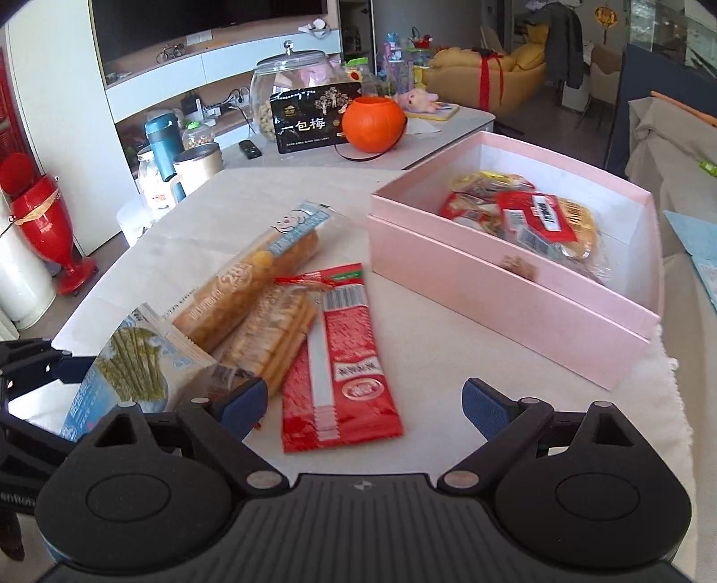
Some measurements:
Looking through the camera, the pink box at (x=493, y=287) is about 18.9 cm away.
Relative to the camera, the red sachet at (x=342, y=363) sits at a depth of 19.9 cm.
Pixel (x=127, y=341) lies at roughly 17.4 cm from the camera.
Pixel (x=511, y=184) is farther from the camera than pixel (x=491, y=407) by 16.8 cm.
